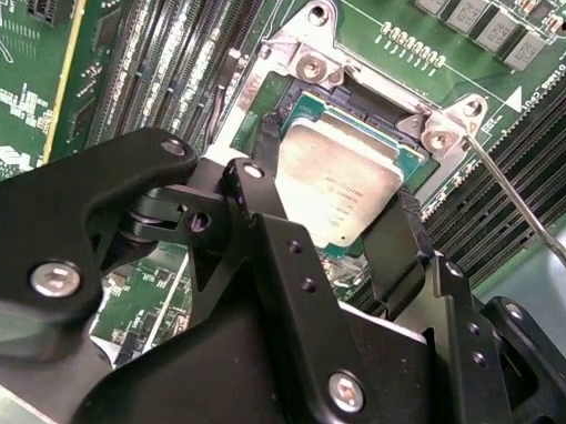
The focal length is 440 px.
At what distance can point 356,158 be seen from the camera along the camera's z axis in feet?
0.45

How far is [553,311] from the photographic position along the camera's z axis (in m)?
0.15

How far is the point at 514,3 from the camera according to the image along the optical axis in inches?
4.52

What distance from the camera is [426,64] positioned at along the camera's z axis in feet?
0.42

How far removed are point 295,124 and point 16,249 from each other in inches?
3.43

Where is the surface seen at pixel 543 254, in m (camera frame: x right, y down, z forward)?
(0.101, 0.017, 0.165)

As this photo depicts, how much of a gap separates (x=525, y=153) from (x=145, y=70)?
0.412 ft

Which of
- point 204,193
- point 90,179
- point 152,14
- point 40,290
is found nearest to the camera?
point 40,290

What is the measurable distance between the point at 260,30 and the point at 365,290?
11.5cm

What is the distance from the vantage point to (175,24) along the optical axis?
0.414 ft

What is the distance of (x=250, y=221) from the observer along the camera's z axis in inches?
3.68

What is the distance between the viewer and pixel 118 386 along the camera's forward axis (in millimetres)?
58

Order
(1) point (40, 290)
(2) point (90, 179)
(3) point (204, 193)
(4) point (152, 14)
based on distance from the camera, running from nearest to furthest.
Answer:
(1) point (40, 290), (2) point (90, 179), (3) point (204, 193), (4) point (152, 14)

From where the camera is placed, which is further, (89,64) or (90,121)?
(90,121)

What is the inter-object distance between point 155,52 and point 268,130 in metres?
0.04

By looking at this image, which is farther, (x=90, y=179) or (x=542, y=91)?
(x=542, y=91)

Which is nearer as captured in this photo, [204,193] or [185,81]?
[204,193]

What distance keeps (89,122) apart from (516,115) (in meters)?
0.14

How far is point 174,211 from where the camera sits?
0.335ft

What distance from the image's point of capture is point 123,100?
0.460ft

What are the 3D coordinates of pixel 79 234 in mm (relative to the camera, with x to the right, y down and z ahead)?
(-32, 4, 71)

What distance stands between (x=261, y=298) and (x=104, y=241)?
3.8 centimetres

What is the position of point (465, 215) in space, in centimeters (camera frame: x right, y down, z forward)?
(6.7, 0.1, 15.8)
